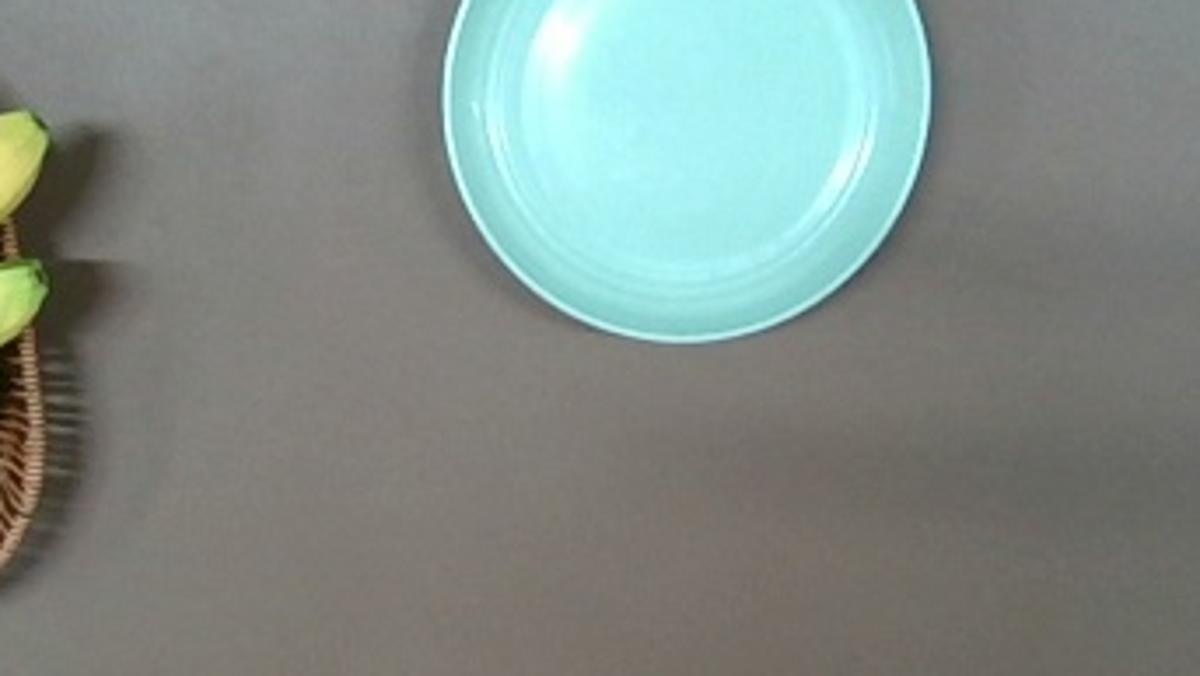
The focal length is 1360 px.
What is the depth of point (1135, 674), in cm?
62.2
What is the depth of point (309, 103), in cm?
58.2
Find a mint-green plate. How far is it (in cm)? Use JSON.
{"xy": [687, 85], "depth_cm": 57.0}
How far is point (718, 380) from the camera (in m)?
0.601
